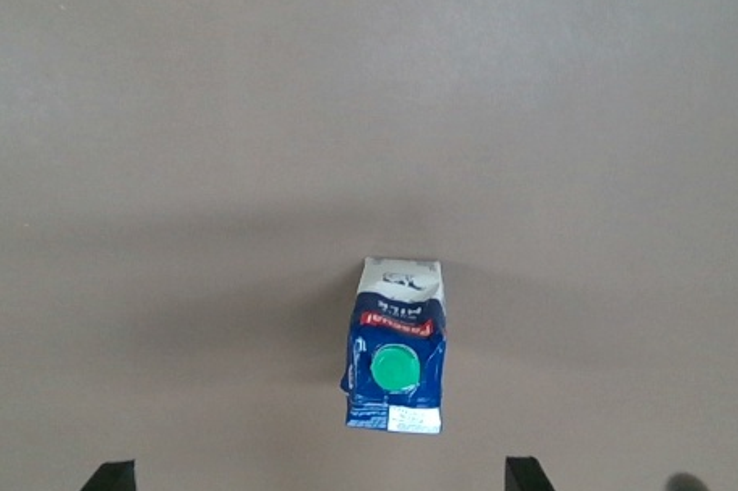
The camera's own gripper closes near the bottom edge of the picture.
Q1. sideways move needed to align with the green cap at pixel (x=396, y=364)? In cm, please. No need to be exact.
A1. 4 right

